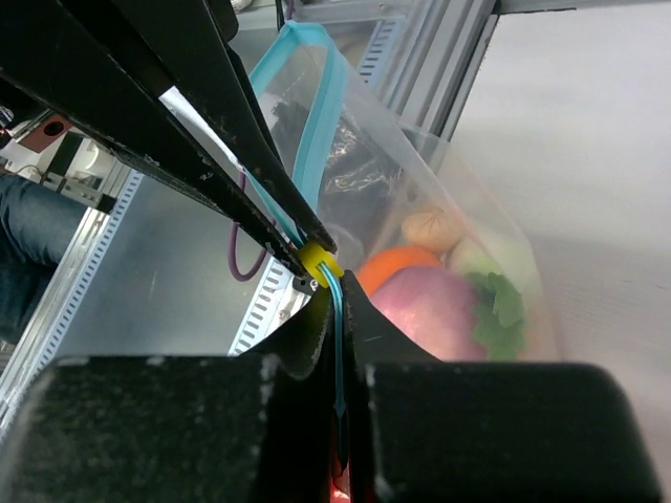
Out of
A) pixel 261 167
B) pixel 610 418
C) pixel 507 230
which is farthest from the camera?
pixel 507 230

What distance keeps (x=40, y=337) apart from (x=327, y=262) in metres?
0.714

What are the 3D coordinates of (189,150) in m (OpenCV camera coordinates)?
(-0.038, -0.026, 0.104)

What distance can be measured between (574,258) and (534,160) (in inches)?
3.84

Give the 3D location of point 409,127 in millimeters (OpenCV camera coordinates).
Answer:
(74, -136, 440)

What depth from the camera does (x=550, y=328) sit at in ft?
1.036

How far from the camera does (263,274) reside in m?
0.476

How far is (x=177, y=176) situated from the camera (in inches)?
4.13

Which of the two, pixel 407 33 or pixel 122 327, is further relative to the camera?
pixel 122 327

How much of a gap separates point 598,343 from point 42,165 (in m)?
0.937

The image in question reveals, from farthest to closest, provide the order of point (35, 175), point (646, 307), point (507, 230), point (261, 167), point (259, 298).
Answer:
point (35, 175), point (259, 298), point (507, 230), point (646, 307), point (261, 167)

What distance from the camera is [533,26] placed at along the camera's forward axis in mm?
414

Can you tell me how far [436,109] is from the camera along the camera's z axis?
0.431 meters

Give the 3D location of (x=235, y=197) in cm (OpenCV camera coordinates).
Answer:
(-3.0, -1.6, 11.6)

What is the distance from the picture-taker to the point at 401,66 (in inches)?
18.63

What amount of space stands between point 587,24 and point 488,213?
211 mm

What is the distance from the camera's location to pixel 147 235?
1.997 feet

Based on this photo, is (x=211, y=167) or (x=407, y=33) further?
(x=407, y=33)

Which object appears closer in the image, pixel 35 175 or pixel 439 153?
pixel 439 153

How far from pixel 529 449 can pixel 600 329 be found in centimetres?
31.7

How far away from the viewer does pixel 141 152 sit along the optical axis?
3.85 inches

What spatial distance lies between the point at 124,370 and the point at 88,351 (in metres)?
0.647

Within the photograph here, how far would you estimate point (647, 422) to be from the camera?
0.892ft
